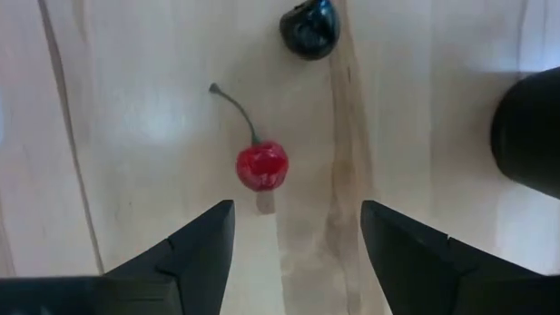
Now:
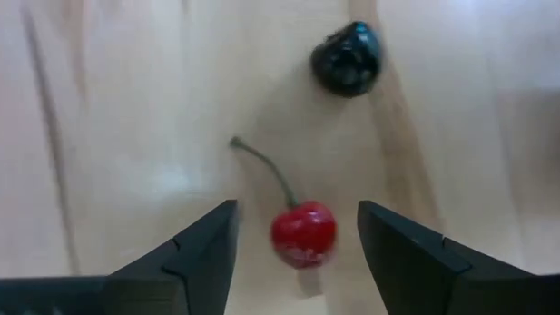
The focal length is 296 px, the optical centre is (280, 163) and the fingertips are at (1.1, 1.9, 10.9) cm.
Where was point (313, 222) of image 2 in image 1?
[269, 156]
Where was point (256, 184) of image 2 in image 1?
[228, 125]
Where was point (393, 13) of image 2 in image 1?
out of view
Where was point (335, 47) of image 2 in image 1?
[300, 17]
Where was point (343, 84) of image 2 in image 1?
[305, 49]
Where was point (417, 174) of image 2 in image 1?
[358, 128]
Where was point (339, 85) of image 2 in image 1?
[302, 49]
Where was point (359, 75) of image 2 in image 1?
[319, 42]
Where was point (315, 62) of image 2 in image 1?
[283, 27]
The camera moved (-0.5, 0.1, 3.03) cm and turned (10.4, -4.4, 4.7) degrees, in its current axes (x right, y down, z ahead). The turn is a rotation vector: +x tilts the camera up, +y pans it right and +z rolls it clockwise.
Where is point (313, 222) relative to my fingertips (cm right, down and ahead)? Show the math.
Same point in image 1: (269, 156)
Lens distortion: small
Corrected for the turn = (269, 156) rotated by (-10.4, 4.4, -4.7) degrees = (293, 210)
Parallax in x = 293 - 313 = -20 px
Pixels from centre = 293 - 280 = 13 px
Depth = (focal length * move right - pixels from centre * move ahead) / parallax = (296 * (-0.5) - 13 * 3.03) / (-20) = (-148 - 39.39) / (-20) = -187.39 / (-20) = 9.4 cm
Right of the camera = (x - centre x) * depth / focal length = (313 - 280) * 9.4 / 296 = 1.0 cm
Down from the camera = (y - centre y) * depth / focal length = (222 - 163) * 9.4 / 296 = 1.9 cm
From the fingertips = (right, down, depth) - fingertips = (1.0, 1.9, 9.4) - (1.1, 1.9, 10.9) = (-0.1, 0.0, -1.5) cm
Between the fingers? yes
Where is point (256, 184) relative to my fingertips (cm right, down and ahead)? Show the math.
Same point in image 1: (228, 125)
Lens distortion: small
Corrected for the turn = (228, 125) rotated by (-10.4, 4.4, -4.7) degrees = (251, 182)
Parallax in x = 251 - 256 = -5 px, too small to triangulate
Depth ≈ 11.9 cm
Right of the camera = (x - centre x) * depth / focal length = (256 - 280) * 11.9 / 296 = -1.0 cm
Down from the camera = (y - centre y) * depth / focal length = (184 - 163) * 11.9 / 296 = 0.8 cm
From the fingertips = (right, down, depth) - fingertips = (-1.0, 0.8, 11.9) - (1.1, 1.9, 10.9) = (-2.1, -1.1, 1.0) cm
Between the fingers? maybe
